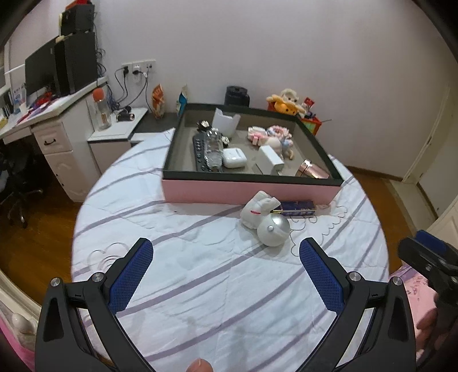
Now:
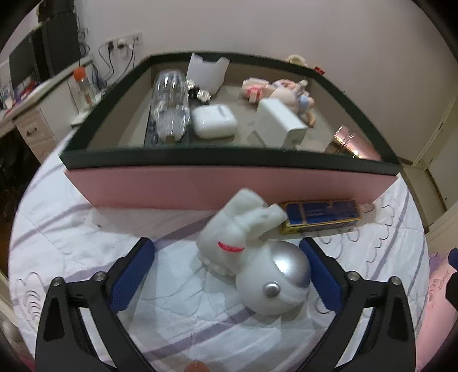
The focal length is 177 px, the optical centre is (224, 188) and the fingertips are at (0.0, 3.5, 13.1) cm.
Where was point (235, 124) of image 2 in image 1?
[245, 160]
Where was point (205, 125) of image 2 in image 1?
[229, 161]
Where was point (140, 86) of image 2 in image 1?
[181, 128]
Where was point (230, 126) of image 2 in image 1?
[242, 161]
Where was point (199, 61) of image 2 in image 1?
[220, 114]
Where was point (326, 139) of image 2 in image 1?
[297, 167]
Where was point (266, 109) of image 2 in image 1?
[262, 152]
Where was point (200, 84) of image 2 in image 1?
[222, 131]
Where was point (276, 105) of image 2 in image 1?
[268, 150]
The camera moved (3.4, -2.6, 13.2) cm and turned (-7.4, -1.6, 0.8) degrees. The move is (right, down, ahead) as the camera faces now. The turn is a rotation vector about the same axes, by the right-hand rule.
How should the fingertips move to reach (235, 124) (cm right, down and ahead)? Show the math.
In image 1: (245, 160)
Lens distortion: too large to triangulate
Depth by eye ≈ 15.9 cm
Right of the camera ≈ 1.0 cm
Down from the camera ≈ -6.0 cm
From the fingertips = (right, down, depth) − fingertips = (1.0, -6.0, 15.9) − (0.0, 3.5, 13.1) = (1.0, -9.5, 2.8) cm
Between the fingers? no
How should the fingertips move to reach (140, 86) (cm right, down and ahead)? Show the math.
In image 1: (181, 128)
Lens distortion: too large to triangulate
Depth by eye ≈ 19.3 cm
Right of the camera ≈ -11.6 cm
Down from the camera ≈ -13.9 cm
From the fingertips = (right, down, depth) − fingertips = (-11.6, -13.9, 19.3) − (0.0, 3.5, 13.1) = (-11.6, -17.4, 6.2) cm
Between the fingers? no
